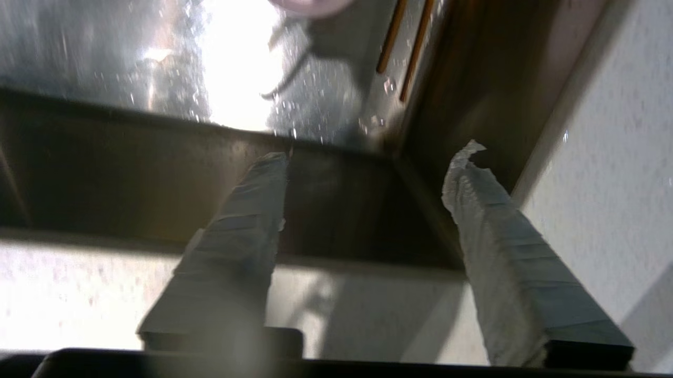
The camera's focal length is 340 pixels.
nearer the camera, the surface at 207,72 or the surface at 583,118: the surface at 583,118
the surface at 650,349 depth (from camera): 283mm
Distance (the surface at 583,118, the surface at 207,72): 333mm
direct distance the surface at 252,155–the surface at 451,350: 276mm
direct distance the surface at 405,163–the surface at 650,349: 273mm
depth offset the surface at 405,163 relative to the surface at 451,350: 101mm
